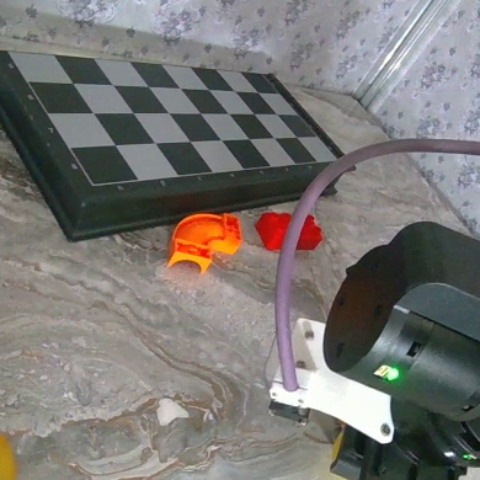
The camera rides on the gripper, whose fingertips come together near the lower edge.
The gripper needs to line up with the chessboard at (155, 122); what side-to-side move does that take? Roughly is fine.
It comes to 9 centimetres left.

From the wrist camera view, is the red block at (273, 229) on the gripper's left side? Answer yes or no.
No

In its own camera frame, must the tool tip rise or drop to point straight at the chessboard at (155, 122)?
Looks like up.

